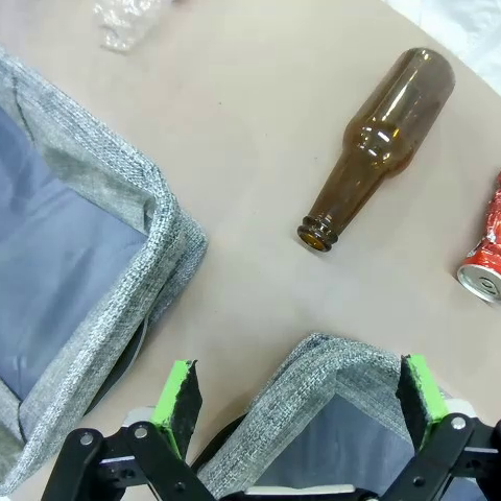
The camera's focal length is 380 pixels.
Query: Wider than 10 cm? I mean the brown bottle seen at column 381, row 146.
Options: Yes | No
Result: No
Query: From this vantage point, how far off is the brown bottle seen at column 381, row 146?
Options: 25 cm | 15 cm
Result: 25 cm
